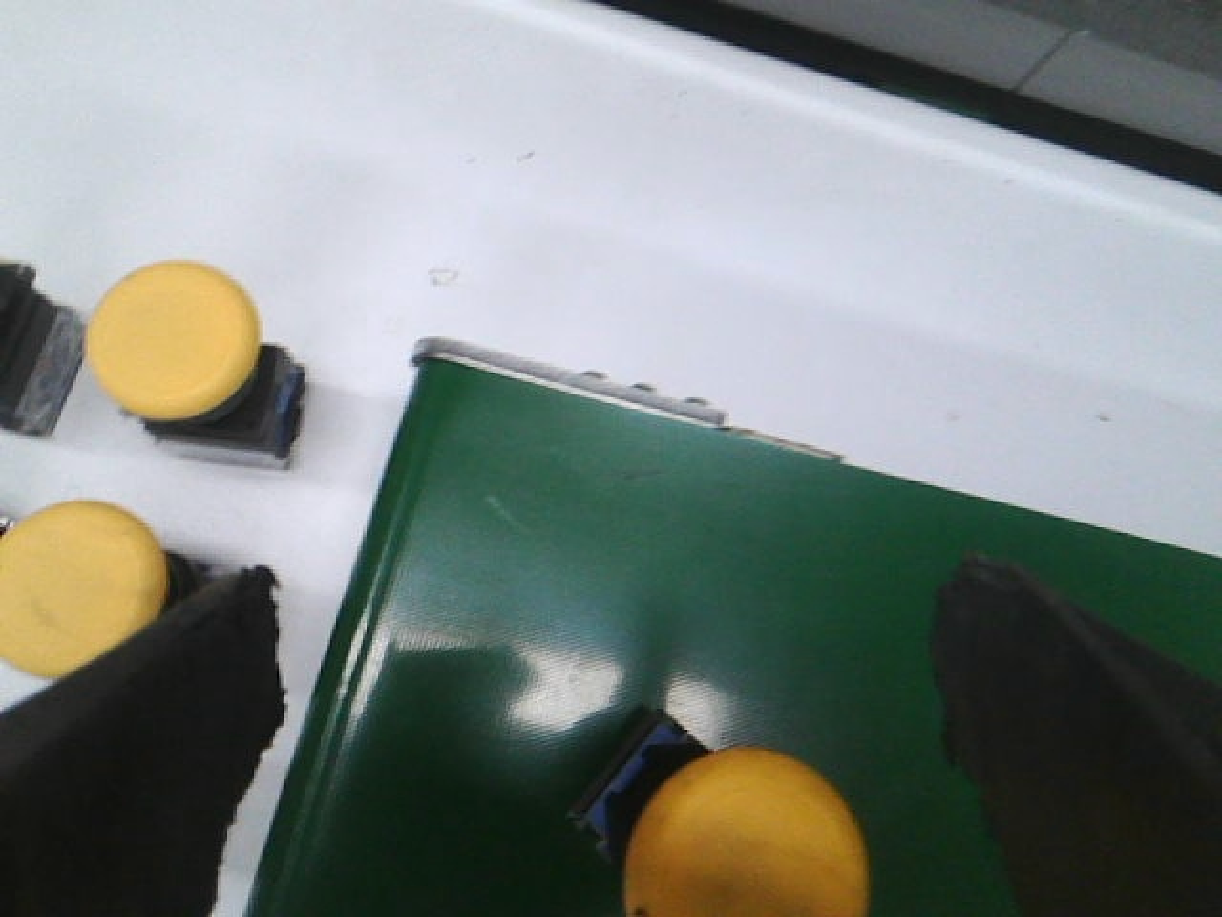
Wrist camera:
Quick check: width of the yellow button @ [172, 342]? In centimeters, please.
about 3.8 cm

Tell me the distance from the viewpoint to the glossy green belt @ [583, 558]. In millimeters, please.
about 223 mm

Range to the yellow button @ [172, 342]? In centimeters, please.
about 21.7 cm

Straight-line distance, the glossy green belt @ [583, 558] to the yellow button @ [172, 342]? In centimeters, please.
about 10.7 cm

